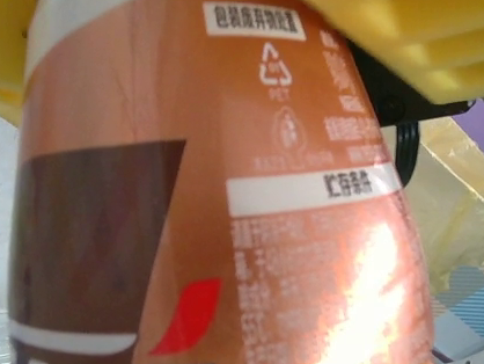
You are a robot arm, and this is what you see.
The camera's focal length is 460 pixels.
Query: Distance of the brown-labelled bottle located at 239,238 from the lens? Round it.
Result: 0.04 m.
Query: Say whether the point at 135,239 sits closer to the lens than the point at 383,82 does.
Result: Yes.
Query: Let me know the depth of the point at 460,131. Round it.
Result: 0.57 m.
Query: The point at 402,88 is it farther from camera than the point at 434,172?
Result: No.
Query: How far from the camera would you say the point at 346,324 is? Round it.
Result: 0.04 m.
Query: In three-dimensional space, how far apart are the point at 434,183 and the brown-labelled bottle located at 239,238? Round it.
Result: 0.37 m.
